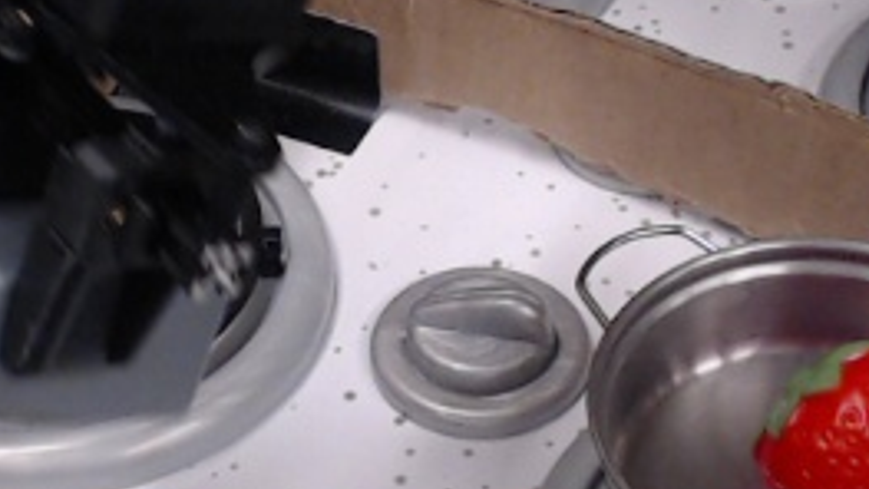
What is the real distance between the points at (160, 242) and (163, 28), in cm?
3.7
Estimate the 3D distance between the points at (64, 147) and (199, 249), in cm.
4.3
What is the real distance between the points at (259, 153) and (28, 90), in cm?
6.3
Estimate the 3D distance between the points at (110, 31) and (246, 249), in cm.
4.3
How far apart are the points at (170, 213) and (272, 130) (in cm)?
2.2
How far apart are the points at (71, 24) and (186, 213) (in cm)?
3.8
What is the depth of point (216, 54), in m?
0.352
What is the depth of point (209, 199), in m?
0.334
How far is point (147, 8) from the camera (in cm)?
34.0
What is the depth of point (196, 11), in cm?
34.8
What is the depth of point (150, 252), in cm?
34.4
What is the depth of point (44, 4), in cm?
34.5
